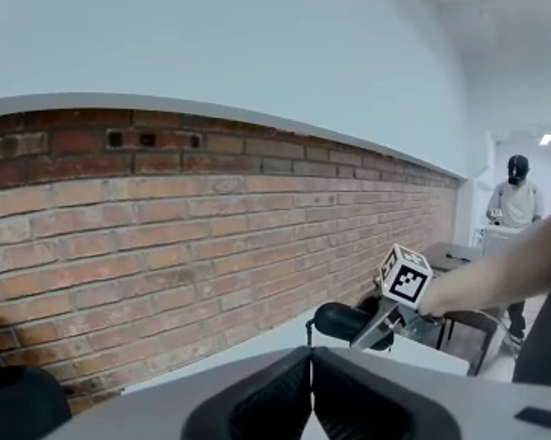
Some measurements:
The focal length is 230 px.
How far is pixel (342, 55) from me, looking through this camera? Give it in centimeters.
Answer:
68.2
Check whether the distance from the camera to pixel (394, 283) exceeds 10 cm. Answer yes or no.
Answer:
yes
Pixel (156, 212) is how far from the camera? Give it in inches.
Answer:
21.5
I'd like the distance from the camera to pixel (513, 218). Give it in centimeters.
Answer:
128.5
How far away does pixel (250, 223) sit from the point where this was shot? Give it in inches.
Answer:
27.9
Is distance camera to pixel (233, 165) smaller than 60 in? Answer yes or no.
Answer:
yes
